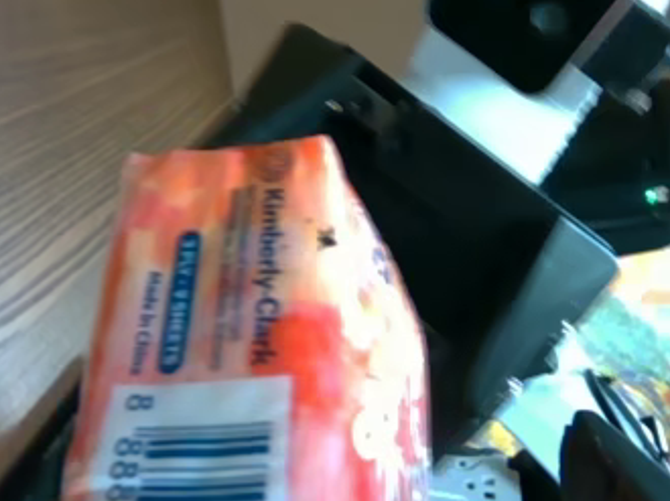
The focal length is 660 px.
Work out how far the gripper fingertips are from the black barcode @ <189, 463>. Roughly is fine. 4 cm
